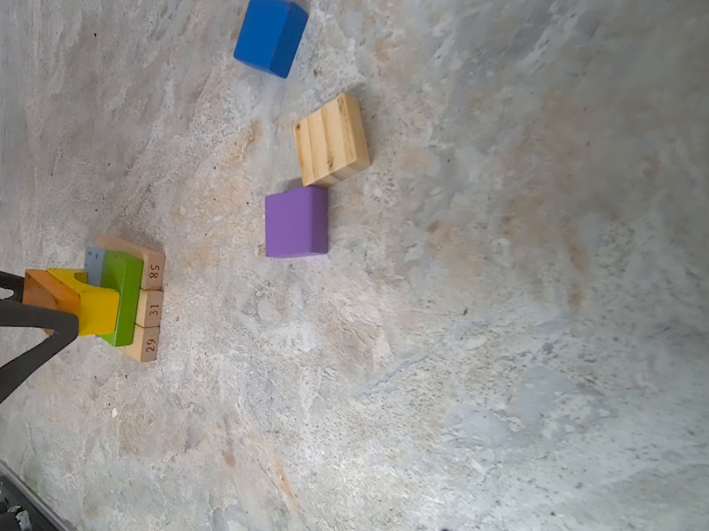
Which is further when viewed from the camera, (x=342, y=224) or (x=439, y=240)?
(x=342, y=224)

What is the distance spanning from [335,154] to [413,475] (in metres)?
0.140

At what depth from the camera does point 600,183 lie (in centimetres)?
17.6

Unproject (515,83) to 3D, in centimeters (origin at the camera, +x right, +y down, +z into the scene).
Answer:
(5.5, -6.1, 19.0)

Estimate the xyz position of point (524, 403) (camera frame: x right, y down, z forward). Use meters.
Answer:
(0.061, 0.050, 0.181)

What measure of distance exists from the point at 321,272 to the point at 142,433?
200mm

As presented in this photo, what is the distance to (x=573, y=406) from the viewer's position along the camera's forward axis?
0.174 m

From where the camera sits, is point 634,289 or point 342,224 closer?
point 634,289

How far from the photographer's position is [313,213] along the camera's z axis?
0.700 ft

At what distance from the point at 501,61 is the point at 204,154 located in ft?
0.550

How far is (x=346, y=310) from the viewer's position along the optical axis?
0.218 m

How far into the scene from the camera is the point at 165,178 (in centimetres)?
29.0

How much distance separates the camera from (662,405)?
0.164 meters

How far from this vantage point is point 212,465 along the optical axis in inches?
10.11

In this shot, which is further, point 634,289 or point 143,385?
point 143,385

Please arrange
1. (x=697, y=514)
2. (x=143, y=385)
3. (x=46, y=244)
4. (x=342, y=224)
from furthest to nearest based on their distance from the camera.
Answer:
(x=46, y=244), (x=143, y=385), (x=342, y=224), (x=697, y=514)

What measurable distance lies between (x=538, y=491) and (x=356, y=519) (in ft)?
0.268

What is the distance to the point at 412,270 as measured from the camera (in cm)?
20.3

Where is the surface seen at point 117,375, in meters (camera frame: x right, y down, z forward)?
(-0.194, 0.084, 0.312)

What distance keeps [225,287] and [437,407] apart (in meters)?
0.137

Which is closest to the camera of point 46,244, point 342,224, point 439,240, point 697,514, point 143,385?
point 697,514

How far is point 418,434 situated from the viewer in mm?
198

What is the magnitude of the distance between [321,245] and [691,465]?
0.147m
